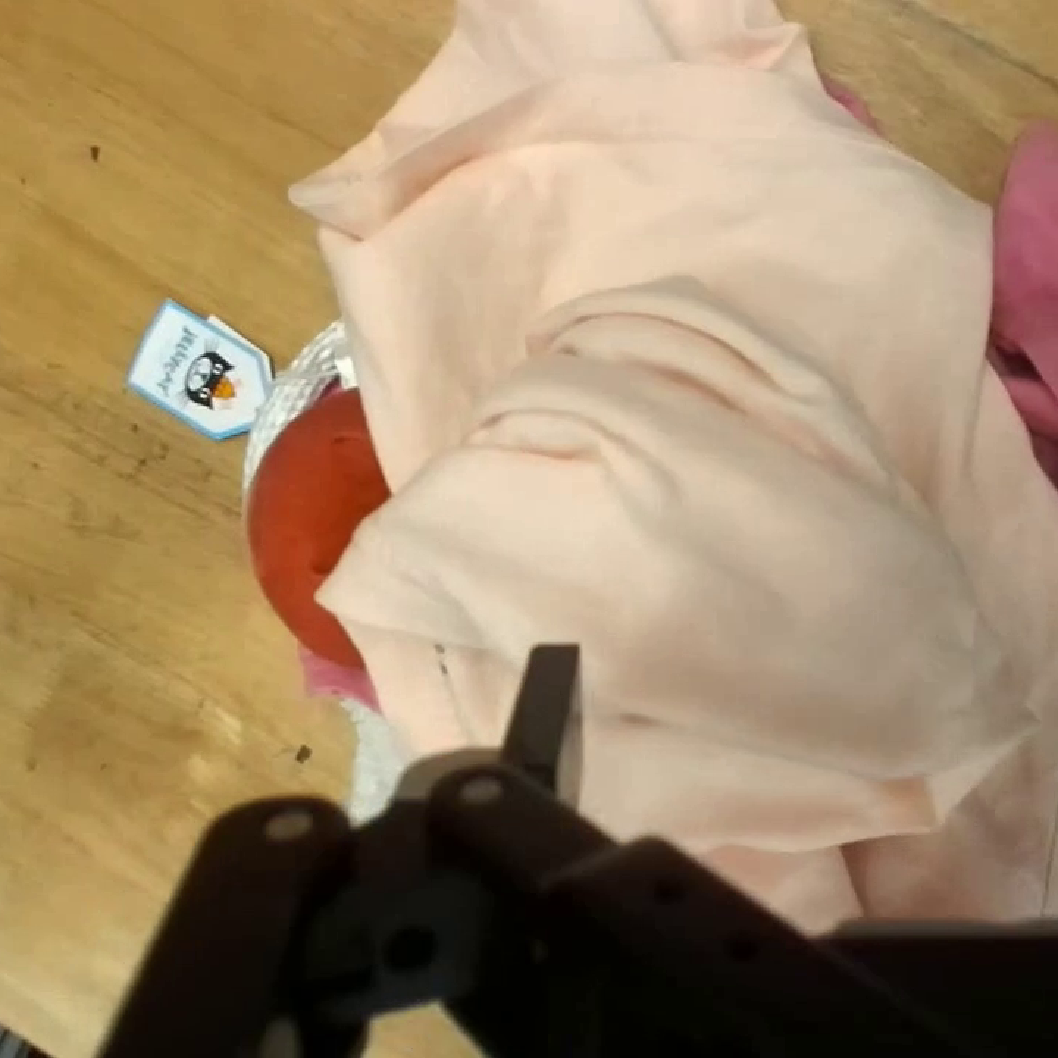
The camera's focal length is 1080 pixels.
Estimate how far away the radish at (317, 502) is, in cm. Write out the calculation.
Real span: about 7.0 cm
Endpoints: (296, 636), (335, 390)
Span in the image = sqrt((335 - 296)^2 + (636 - 390)^2) = 249 px
Distance from the camera = focal length * real span / span in the image = 1080 * 7.0 / 249 = 30.4 cm
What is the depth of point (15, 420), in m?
0.376
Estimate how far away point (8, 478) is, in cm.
37.8
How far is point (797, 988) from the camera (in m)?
0.079
